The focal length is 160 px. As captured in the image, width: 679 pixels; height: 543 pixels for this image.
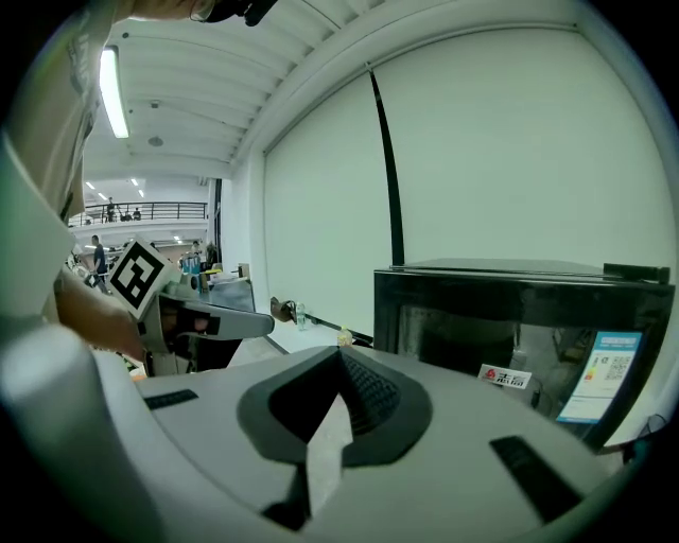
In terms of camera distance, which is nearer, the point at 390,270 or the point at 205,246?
the point at 390,270

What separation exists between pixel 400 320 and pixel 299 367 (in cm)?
15.7

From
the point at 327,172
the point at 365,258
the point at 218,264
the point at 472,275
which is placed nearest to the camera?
the point at 472,275

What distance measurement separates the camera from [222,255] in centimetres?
320.8

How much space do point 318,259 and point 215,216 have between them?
6.005 metres

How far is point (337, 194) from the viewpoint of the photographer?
109.8 centimetres

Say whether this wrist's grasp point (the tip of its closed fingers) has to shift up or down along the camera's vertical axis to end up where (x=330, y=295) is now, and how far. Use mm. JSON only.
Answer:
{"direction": "down", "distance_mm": 161}

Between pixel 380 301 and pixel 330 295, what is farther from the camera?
pixel 330 295

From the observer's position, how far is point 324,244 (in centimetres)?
122.6

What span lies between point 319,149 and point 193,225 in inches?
269.45

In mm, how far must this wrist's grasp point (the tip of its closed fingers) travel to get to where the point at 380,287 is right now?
125

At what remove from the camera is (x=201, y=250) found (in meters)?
4.919

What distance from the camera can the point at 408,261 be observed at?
872 mm

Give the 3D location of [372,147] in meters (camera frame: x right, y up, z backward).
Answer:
(0.210, 0.769, -0.876)

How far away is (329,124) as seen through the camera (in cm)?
108.8

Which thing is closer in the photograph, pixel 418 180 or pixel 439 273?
pixel 439 273

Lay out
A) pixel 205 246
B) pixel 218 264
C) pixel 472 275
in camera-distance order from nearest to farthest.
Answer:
1. pixel 472 275
2. pixel 218 264
3. pixel 205 246

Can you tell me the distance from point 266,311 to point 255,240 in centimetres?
90.8

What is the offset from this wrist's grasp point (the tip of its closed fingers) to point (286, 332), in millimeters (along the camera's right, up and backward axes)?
(-491, -554, -1297)

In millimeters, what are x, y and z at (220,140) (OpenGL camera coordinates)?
(-1813, 1928, -1694)

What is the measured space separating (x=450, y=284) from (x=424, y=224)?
76.5 centimetres

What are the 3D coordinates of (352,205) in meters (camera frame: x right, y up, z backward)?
(0.084, 0.417, -1.023)

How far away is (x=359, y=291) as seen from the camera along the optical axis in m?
1.049

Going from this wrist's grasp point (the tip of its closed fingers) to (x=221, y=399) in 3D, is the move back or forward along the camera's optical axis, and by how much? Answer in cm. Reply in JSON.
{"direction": "back", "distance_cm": 6.5}

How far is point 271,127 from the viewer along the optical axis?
1.458 metres

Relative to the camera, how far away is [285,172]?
1.541 metres

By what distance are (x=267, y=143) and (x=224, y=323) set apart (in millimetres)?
2505
